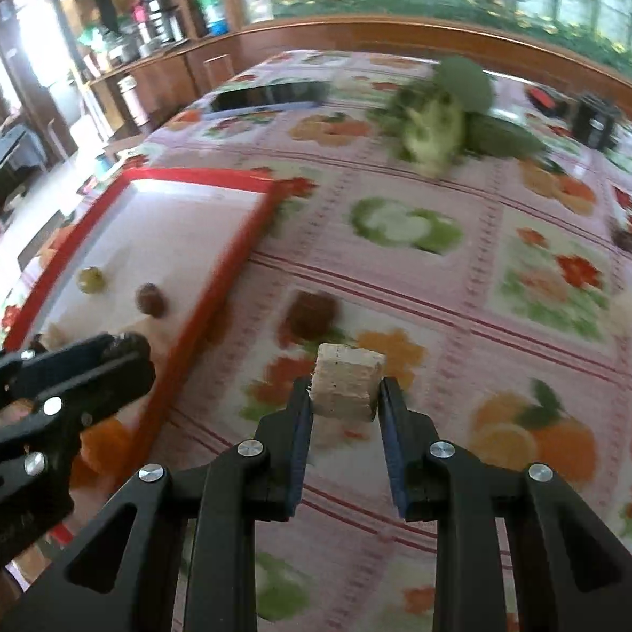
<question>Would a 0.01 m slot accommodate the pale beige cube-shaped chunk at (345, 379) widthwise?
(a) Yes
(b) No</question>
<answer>(b)</answer>
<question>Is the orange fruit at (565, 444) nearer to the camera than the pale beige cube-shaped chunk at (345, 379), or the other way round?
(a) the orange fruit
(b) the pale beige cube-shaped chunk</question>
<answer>(b)</answer>
